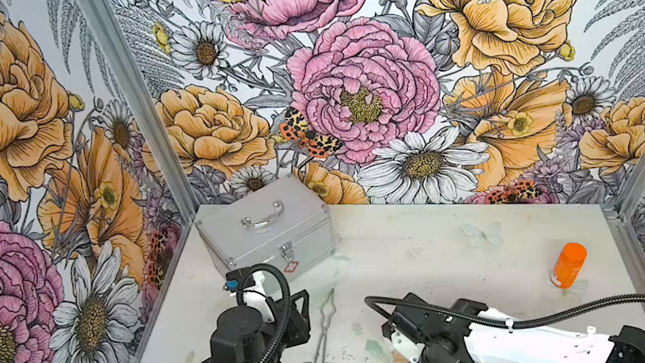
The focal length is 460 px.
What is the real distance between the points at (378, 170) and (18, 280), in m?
0.762
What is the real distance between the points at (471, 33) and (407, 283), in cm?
55.4
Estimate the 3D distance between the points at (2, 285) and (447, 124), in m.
0.878
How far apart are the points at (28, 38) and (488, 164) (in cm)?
93.5
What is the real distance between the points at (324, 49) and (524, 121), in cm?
48.3
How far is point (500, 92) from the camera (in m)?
1.014
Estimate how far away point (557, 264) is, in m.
1.049
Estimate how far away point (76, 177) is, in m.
0.812
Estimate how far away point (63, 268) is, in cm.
78.2
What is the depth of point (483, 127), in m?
1.086
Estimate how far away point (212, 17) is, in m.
0.883
